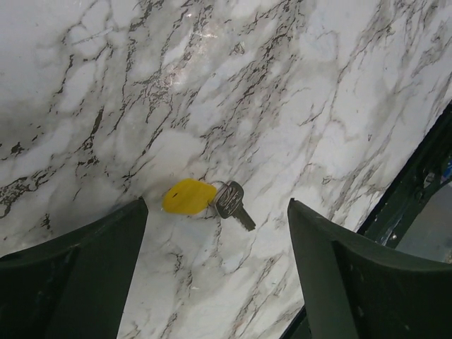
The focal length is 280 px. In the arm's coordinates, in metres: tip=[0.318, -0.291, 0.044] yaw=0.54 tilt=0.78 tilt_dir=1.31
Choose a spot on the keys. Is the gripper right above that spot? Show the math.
Keys: pixel (232, 203)
Where the gripper would land: (192, 191)
Gap right in the image ~ 0.030 m
Gap up in the image ~ -0.018 m
Image right, in the arm's axes = (cos(yaw), sin(yaw)) = (cos(0.54), sin(0.54)) = (0.858, 0.514)
Image up, in the arm's axes = (-sin(yaw), cos(yaw)) = (-0.514, 0.858)
Move = gap right * image right + gap up * image up = 0.030 * (0.858, 0.514) + (-0.018) * (-0.514, 0.858) = (0.035, 0.000) m
New position = tip + move = (0.318, -0.291) + (0.035, 0.000) = (0.353, -0.291) m
Length of the move = sqrt(0.035**2 + 0.000**2) = 0.035 m
Lined up (within 0.02 m)? 0.035 >= 0.02, so no
